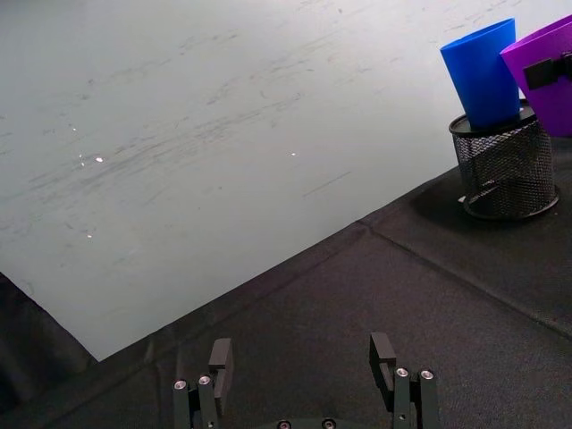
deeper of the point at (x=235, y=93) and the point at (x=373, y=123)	the point at (x=373, y=123)
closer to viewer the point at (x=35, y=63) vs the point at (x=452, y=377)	the point at (x=452, y=377)
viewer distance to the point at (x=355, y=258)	15.8 in
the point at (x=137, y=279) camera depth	27.0 in
